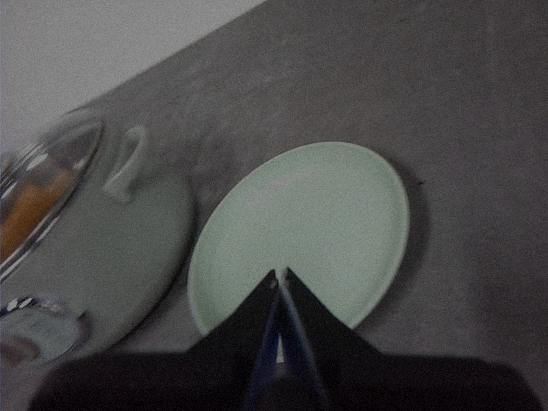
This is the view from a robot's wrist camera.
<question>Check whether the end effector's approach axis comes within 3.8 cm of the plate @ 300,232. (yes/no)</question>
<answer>no</answer>
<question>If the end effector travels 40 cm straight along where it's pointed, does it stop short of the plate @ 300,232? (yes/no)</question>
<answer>no</answer>
